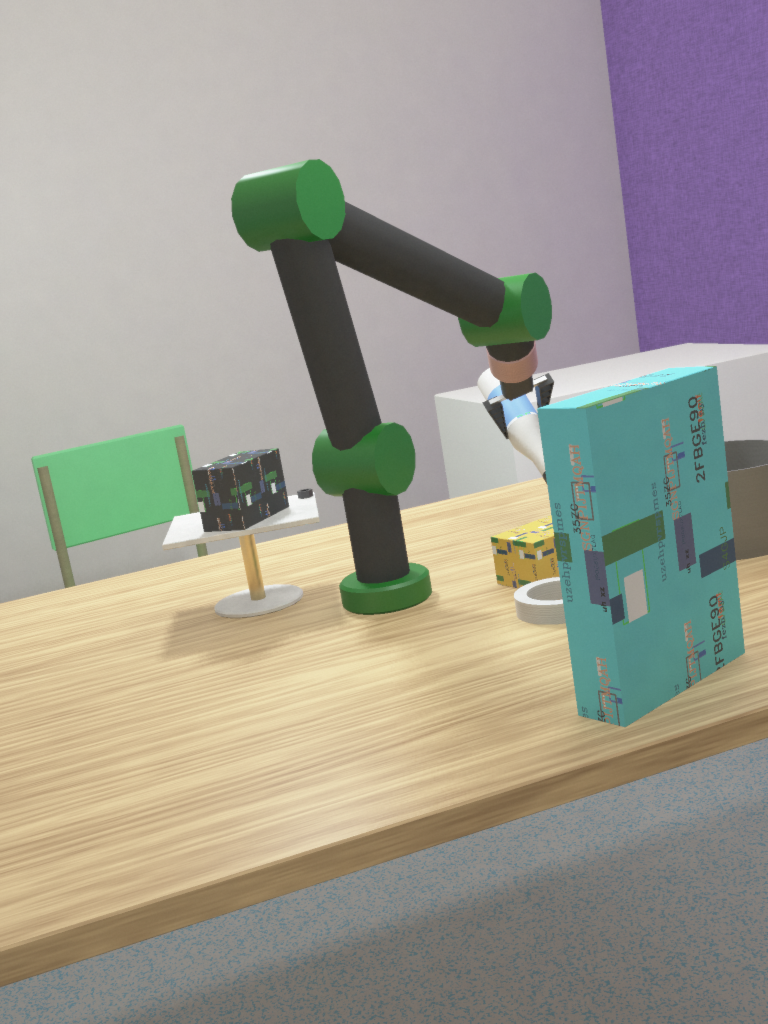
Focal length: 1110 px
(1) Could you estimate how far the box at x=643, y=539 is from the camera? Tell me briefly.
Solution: Around 98.0cm.
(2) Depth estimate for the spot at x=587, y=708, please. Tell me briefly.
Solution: Depth: 100.8cm.
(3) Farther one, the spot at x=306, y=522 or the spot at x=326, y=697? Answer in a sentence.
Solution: My answer is the spot at x=306, y=522.
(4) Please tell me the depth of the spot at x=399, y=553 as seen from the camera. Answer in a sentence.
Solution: It's roughly 143.3cm from the lens.
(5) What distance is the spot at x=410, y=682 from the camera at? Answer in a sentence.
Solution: It's 116.9cm away.
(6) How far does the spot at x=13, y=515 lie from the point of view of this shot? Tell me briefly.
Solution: Somewhere near 367.7cm.
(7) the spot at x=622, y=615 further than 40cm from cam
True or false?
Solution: true
